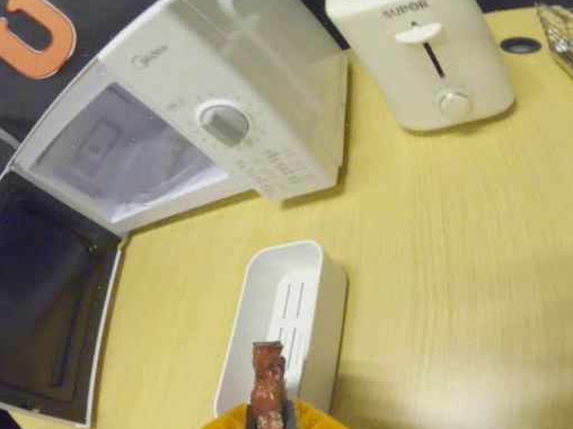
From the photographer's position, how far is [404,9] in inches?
9.28

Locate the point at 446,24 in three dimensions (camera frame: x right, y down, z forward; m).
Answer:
(0.132, -0.182, 0.239)

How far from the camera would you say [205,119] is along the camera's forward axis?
0.286m

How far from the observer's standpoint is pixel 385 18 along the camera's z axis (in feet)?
0.812

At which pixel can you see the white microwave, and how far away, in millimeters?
(219, 114), 284 millimeters

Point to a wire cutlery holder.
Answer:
[572,35]

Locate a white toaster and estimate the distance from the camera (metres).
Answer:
(421, 41), 0.251 metres

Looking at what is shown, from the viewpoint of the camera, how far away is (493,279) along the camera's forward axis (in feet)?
0.741

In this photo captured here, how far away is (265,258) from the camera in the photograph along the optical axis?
301 millimetres

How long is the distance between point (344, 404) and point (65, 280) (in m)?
0.437

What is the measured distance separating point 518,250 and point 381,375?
0.475ft

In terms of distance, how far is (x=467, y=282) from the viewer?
0.237 metres

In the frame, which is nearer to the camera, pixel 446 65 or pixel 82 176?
pixel 446 65

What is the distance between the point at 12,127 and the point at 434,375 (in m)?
1.241

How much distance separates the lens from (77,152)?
41.1cm

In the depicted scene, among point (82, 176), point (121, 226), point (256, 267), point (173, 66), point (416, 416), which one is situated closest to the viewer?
point (416, 416)

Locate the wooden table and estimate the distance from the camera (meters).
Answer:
(546, 244), 0.217 meters

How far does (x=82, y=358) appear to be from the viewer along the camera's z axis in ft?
1.303

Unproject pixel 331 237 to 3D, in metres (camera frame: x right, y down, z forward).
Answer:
(0.042, 0.023, 0.336)

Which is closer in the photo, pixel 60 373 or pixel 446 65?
pixel 446 65

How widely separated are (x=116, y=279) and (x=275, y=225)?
0.308m

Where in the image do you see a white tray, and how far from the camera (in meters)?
[289, 318], 0.288 meters
